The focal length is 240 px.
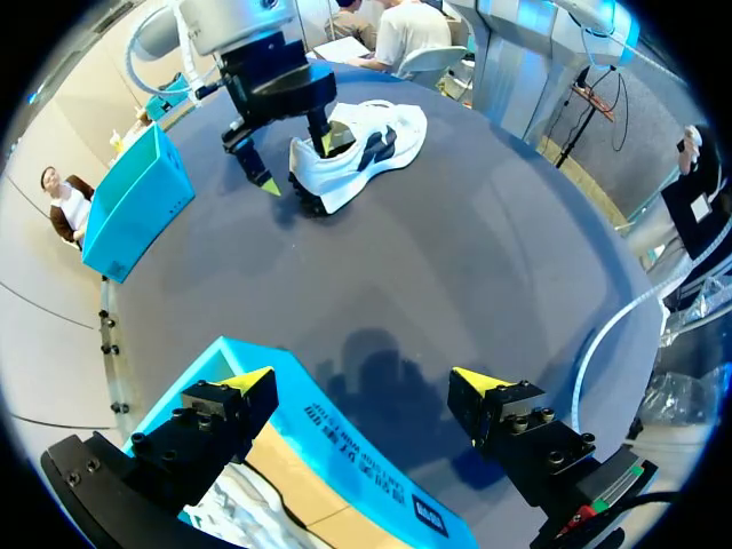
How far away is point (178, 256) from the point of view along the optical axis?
0.368 m

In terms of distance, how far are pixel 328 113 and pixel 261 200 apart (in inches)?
11.09

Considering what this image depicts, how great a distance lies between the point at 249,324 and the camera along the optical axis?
0.312 m

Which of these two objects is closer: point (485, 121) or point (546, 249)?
point (546, 249)

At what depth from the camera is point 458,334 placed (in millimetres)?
286

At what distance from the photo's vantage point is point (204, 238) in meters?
0.374

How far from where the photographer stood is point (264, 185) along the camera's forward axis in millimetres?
259

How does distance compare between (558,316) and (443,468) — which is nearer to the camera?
(443,468)

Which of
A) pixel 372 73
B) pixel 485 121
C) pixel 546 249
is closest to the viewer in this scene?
pixel 546 249

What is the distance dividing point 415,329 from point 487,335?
99mm

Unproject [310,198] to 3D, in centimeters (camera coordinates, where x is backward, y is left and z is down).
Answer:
(-34.0, 7.9, -12.1)

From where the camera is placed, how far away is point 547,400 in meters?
0.234

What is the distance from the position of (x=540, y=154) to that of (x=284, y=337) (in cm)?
63.5

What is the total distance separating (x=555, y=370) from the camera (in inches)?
9.90

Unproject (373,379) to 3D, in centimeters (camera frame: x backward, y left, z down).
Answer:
(-27.6, -1.1, 12.0)

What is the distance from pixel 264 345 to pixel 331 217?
0.692 feet

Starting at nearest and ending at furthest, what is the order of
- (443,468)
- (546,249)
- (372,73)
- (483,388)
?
(483,388) → (443,468) → (546,249) → (372,73)

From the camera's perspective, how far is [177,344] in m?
0.309

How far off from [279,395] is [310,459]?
61 mm

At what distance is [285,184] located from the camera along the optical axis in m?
0.395

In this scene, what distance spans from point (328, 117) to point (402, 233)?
1.183 ft

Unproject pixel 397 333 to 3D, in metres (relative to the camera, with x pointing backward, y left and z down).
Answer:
(-0.294, -0.041, 0.066)

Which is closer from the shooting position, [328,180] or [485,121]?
[328,180]
